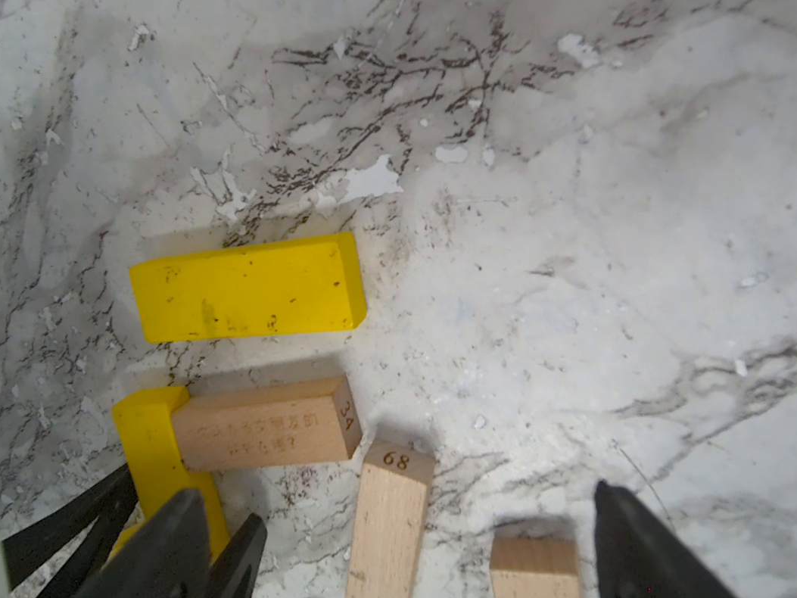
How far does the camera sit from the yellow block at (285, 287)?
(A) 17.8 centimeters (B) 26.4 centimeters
(A) 17.8 centimeters
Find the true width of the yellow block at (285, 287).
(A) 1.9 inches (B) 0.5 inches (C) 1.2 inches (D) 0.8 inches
(C) 1.2 inches
